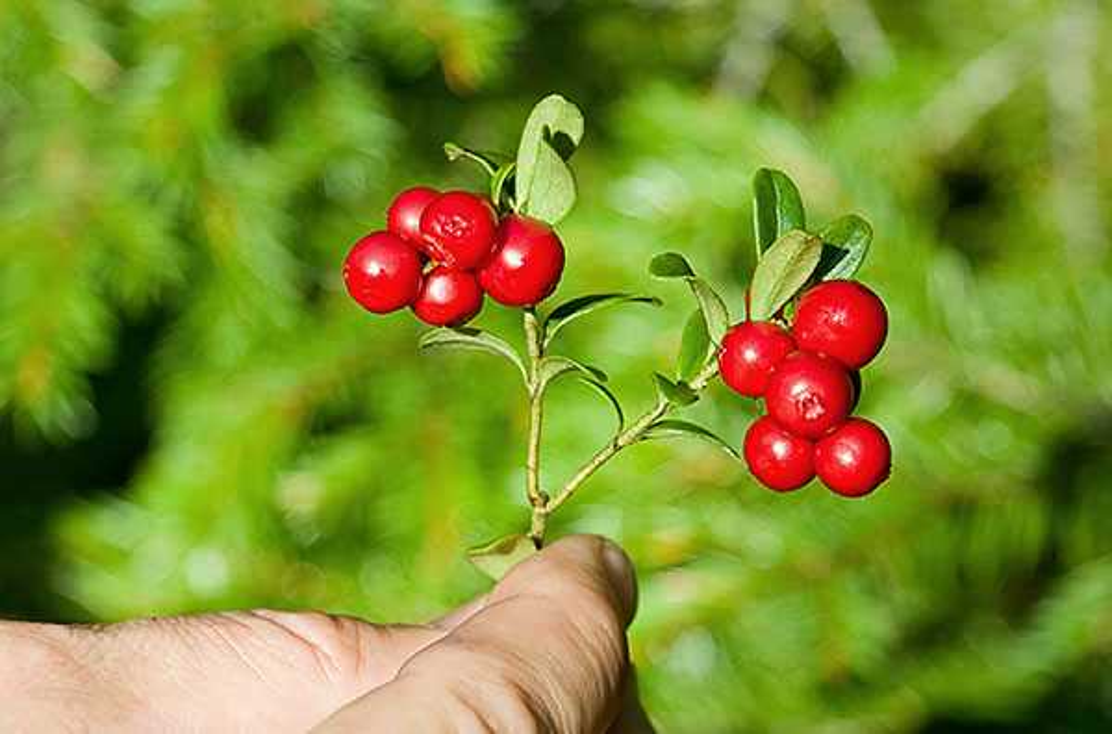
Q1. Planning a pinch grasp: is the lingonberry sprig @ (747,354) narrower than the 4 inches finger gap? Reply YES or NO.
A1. YES.

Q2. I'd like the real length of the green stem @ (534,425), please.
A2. 1.0 inches.

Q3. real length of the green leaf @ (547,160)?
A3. 0.5 inches.

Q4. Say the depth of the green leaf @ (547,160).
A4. 10.5 inches.

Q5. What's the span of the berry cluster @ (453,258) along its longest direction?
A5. 0.9 inches.

